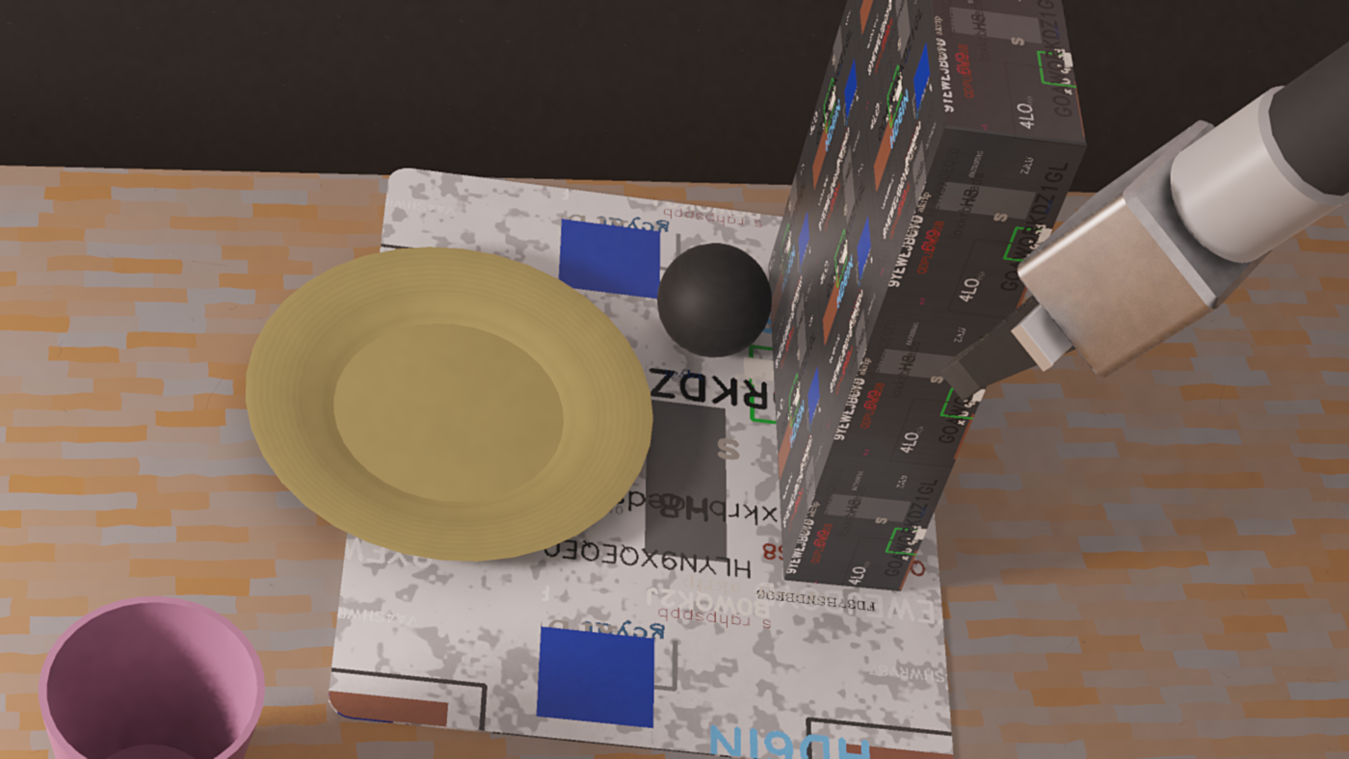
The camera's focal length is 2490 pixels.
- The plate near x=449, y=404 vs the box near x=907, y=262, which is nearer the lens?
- the box
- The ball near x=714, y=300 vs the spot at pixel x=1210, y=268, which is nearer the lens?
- the spot at pixel x=1210, y=268
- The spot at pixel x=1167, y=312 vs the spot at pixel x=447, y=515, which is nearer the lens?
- the spot at pixel x=1167, y=312
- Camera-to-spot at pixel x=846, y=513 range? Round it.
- around 112 centimeters
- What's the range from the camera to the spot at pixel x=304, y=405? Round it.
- around 116 centimeters
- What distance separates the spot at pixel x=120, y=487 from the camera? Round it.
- around 113 centimeters
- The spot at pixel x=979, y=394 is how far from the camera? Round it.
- around 106 centimeters
